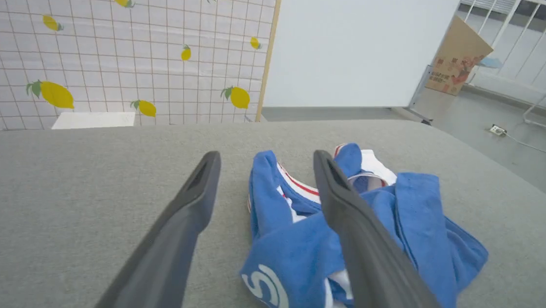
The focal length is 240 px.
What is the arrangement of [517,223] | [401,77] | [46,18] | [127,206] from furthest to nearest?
[401,77], [46,18], [517,223], [127,206]

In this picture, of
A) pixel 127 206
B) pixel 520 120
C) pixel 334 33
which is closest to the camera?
pixel 127 206

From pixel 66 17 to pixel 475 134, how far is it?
79.00 inches

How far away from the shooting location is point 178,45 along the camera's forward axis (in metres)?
0.663

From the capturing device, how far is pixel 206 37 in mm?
682

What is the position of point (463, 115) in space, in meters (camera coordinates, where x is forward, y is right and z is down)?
(1.771, 1.369, -0.275)

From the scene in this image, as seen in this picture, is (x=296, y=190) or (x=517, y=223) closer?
(x=296, y=190)

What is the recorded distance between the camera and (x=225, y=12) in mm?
662

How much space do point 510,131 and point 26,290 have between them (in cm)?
244.2

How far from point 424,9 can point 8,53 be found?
1556mm

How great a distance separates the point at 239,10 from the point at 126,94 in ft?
1.383

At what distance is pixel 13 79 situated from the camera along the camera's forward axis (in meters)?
0.550

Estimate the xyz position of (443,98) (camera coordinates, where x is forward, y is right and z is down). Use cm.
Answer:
(207.6, 144.1, -46.8)

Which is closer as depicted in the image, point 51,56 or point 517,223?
point 517,223

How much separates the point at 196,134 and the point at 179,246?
28.5 centimetres

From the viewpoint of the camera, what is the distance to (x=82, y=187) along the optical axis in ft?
0.720

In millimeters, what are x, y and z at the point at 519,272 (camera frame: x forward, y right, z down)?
(255, 255, 123)

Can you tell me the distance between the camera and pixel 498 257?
0.881 feet

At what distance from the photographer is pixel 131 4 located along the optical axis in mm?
564

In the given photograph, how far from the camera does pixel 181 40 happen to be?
2.165ft

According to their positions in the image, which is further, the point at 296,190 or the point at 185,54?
the point at 185,54

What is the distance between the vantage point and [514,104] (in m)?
2.281

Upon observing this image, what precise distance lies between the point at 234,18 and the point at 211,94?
246 millimetres
